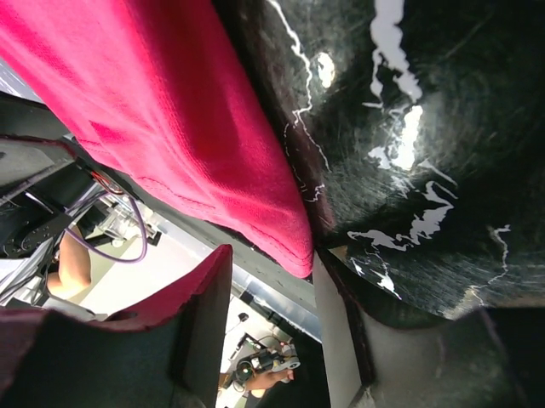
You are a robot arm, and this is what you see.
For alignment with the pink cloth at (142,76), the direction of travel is left.
